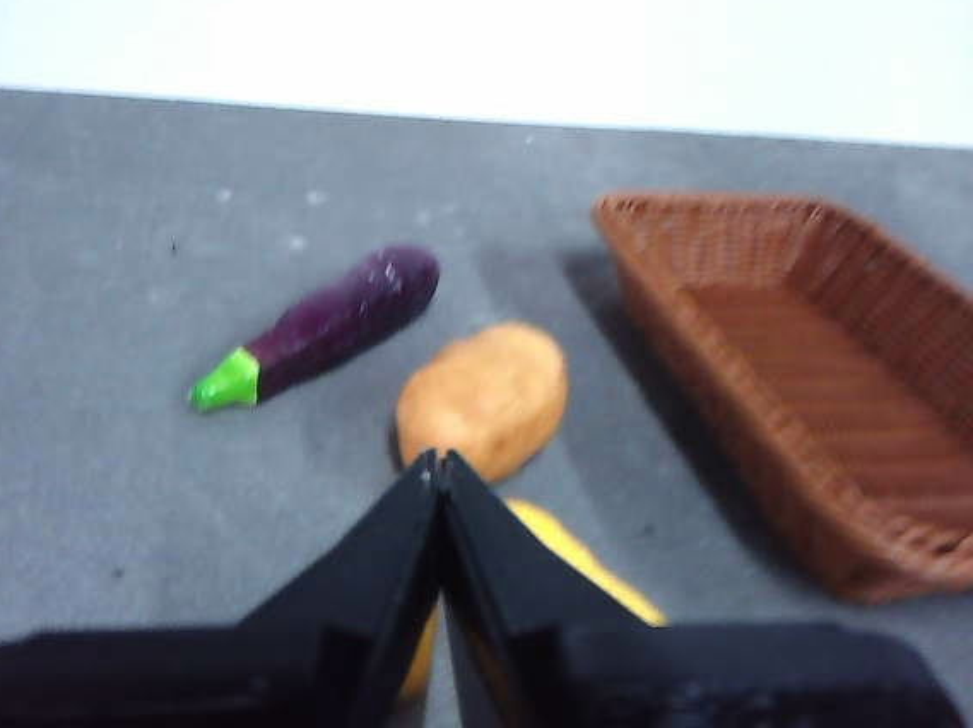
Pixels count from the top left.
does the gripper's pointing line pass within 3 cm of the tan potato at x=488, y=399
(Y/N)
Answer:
N
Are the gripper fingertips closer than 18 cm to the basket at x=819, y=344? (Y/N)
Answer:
N
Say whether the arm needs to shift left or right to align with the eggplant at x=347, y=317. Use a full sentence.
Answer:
To line up with the eggplant at x=347, y=317, the gripper must shift left.
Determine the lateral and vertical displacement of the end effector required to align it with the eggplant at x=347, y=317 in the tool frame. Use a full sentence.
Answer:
To line the gripper up with the eggplant at x=347, y=317 in its own frame, it should move 4.7 cm left and 6.8 cm down.
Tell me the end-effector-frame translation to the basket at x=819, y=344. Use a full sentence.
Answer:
The TCP reaches the basket at x=819, y=344 after a tool-frame translation of 23.5 cm right, 11.2 cm down and 33.1 cm forward.
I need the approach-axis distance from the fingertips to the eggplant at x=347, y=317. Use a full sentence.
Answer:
The eggplant at x=347, y=317 lies ahead of the gripper tips, along the gripper axis, by 26.2 cm.
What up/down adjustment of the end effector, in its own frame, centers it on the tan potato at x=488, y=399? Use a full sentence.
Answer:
The gripper's vertical error to the tan potato at x=488, y=399, expressed in its own frame, is 7.2 cm down.
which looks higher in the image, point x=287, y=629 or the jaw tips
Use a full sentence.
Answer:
The jaw tips are higher in the image.
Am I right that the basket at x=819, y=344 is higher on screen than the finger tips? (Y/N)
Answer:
Y.
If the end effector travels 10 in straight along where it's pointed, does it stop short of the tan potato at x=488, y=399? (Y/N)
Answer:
N
